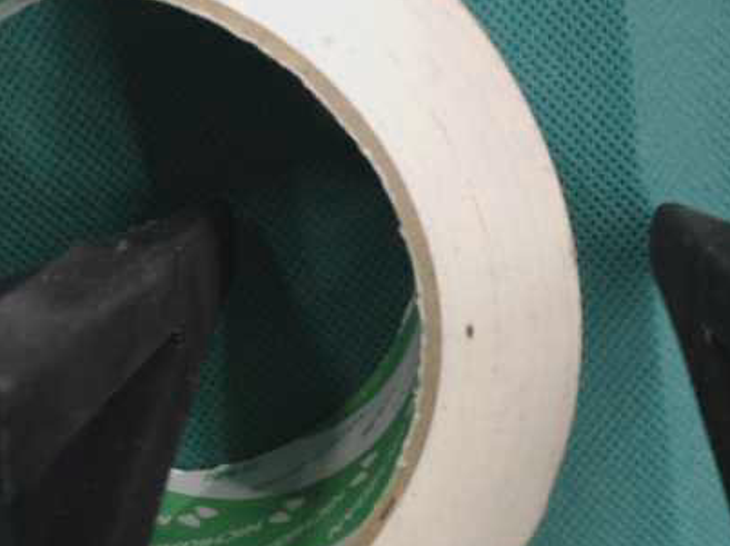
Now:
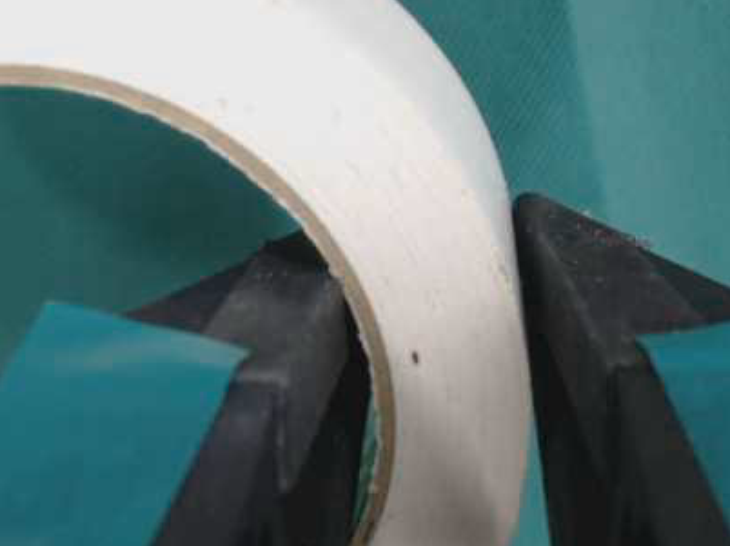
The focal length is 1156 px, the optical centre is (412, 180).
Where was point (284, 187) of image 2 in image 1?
moved
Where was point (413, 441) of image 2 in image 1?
moved
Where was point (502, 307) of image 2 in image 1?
moved
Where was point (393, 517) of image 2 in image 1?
moved
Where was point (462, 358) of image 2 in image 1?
moved
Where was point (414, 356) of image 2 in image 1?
moved
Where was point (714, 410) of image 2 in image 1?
on the gripper
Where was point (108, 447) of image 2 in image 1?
out of view
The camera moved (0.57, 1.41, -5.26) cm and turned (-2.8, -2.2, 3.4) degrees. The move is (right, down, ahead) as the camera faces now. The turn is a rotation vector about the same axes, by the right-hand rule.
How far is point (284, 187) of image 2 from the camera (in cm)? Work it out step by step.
Match in image 1: it moved, so can't triangulate
Estimated depth: about 11.1 cm
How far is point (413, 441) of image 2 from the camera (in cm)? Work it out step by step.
Match in image 1: it moved, so can't triangulate
Estimated depth: about 12.2 cm
